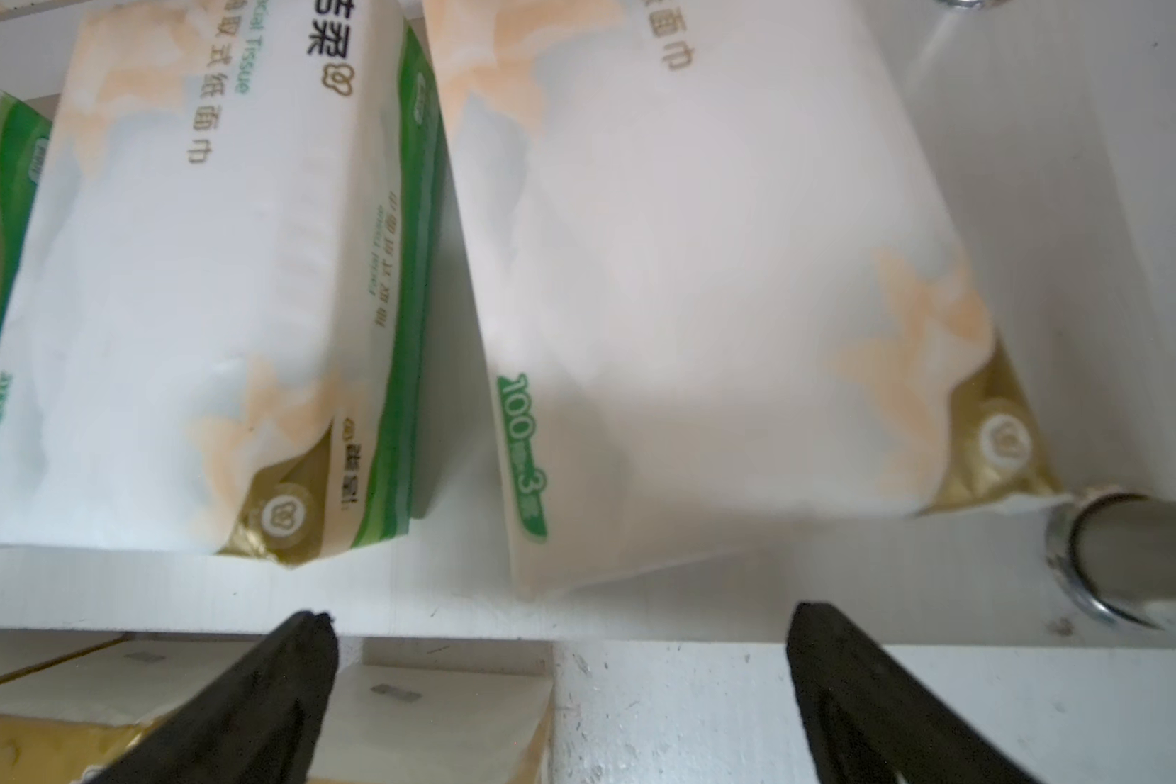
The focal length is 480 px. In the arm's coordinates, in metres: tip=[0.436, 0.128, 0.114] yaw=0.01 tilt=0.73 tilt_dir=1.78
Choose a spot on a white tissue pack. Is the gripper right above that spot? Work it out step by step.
White tissue pack: at (203, 385)
Where the gripper would land: (575, 603)
Error right in the picture ≈ -0.073 m
Error up in the picture ≈ 0.047 m
Picture right, in the arm's axes = (cos(yaw), sin(yaw)) = (cos(0.01), sin(0.01)) = (1.000, 0.010)
Picture up, in the arm's axes = (-sin(yaw), cos(yaw)) = (-0.010, 1.000)
Move = error right × picture right + error up × picture up = -0.073 × (1.000, 0.010) + 0.047 × (-0.010, 1.000) = (-0.073, 0.046) m
Target = tip + move = (0.436, 0.128) + (-0.073, 0.046) = (0.363, 0.174) m
Distance to move = √((-0.073)² + 0.046²) = 0.086 m
Lined up (within 0.02 m)? 0.086 ≥ 0.02, so no
